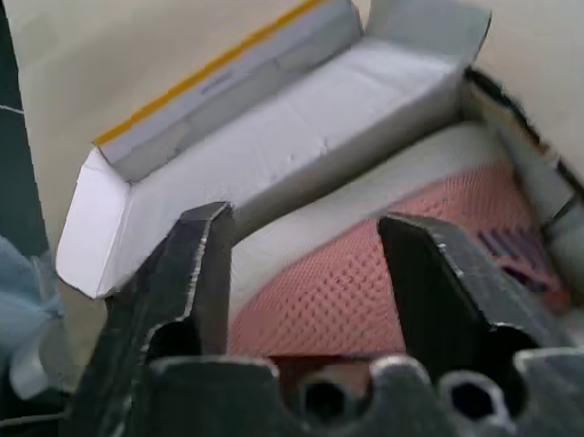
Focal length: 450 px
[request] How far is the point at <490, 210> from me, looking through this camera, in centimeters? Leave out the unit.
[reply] 17.5
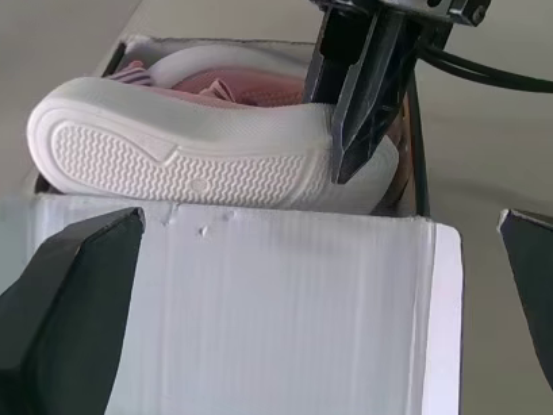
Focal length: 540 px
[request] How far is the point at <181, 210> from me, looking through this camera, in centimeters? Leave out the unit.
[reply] 22.0
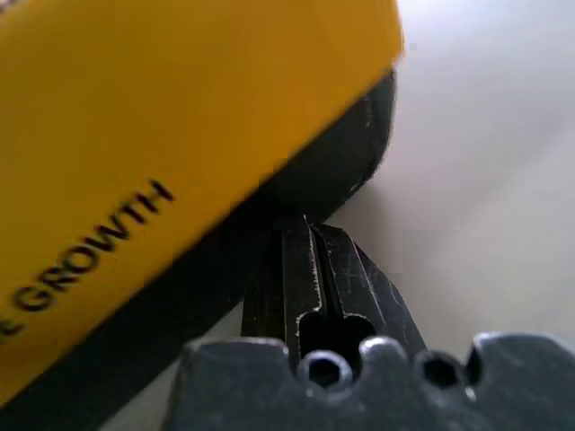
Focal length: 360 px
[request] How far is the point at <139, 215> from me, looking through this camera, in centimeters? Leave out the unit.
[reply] 6.2
